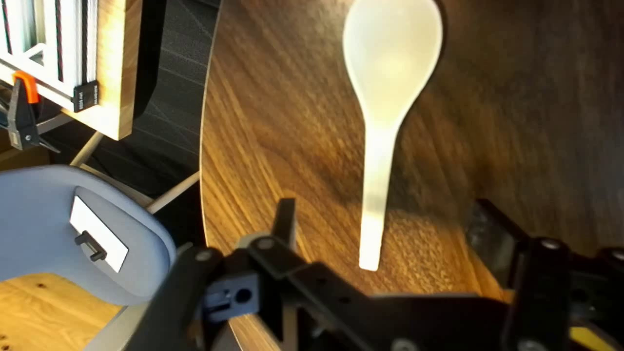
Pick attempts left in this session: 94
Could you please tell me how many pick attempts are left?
94 pick attempts

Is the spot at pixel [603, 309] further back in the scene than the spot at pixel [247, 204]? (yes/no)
No.

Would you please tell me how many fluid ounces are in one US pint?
There are 16 US fluid ounces in one US pint.

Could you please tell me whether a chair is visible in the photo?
Yes, part of a blue-grey chair is visible on the left.

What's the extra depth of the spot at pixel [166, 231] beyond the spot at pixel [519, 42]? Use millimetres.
1285 millimeters.

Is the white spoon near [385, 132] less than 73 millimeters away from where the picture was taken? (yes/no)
No.

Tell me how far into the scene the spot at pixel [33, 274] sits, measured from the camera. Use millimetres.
1721 millimeters.

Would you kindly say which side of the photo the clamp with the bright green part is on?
It's on the left, but the bright part is orange.

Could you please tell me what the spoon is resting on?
The spoon is resting on a brown wooden tabletop.

